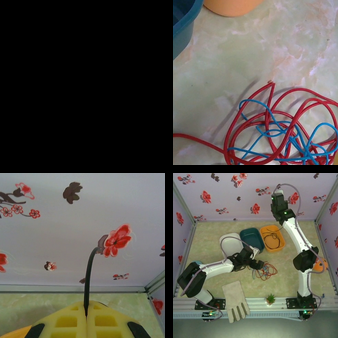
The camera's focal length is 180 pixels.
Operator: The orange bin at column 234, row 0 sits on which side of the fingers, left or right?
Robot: Left
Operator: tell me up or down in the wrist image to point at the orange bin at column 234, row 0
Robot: Up
